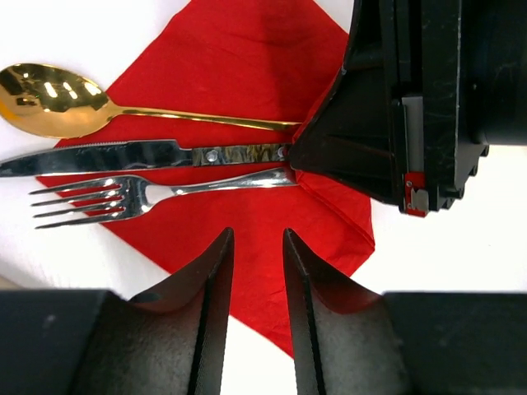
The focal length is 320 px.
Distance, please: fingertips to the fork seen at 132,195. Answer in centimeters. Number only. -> 9
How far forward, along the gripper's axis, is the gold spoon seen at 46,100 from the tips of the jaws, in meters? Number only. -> 0.06
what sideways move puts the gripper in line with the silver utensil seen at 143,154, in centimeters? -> left by 7
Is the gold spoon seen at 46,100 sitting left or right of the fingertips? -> left
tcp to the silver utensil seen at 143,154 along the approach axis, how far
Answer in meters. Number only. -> 0.06
